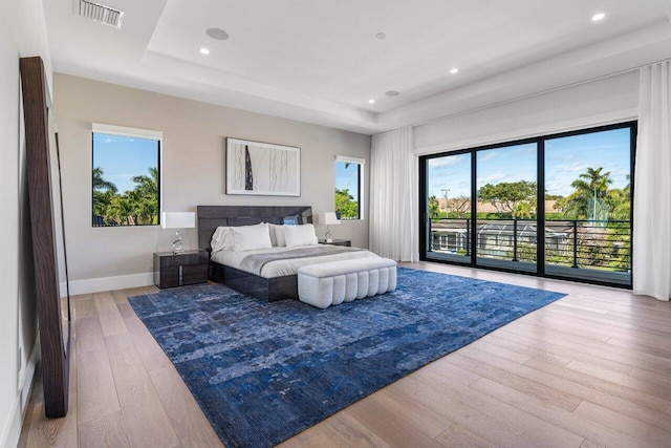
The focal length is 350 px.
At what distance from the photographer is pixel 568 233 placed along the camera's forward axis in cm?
536

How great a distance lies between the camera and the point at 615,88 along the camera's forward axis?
4484 mm

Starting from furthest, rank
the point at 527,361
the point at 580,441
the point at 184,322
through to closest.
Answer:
the point at 184,322 → the point at 527,361 → the point at 580,441

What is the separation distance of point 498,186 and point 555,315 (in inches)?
120

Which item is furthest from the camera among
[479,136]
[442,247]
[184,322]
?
[442,247]

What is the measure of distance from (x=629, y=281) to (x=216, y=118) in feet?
21.2

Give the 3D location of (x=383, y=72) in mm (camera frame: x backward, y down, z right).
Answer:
(-4836, -2099, 663)

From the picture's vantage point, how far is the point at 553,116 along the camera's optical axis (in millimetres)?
5055

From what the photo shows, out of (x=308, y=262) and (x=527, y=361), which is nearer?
(x=527, y=361)

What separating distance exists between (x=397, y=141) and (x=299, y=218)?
264cm

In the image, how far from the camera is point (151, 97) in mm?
4938

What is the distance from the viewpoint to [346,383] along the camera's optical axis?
2145mm

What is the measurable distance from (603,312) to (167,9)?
5.32 metres

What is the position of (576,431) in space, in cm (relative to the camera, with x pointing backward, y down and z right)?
(-169, 101, 117)

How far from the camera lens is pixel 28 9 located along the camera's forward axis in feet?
7.34

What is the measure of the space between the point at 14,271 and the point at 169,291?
2.90 meters

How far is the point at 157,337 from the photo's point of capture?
9.54 ft

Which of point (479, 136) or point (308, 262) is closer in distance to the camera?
point (308, 262)

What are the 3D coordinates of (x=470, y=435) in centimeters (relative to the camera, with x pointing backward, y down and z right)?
(-166, 101, 64)

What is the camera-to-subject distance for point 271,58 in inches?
172

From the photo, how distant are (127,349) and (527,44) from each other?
5.06 metres

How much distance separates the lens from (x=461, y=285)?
15.8 ft

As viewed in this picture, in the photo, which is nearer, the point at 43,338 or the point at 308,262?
the point at 43,338
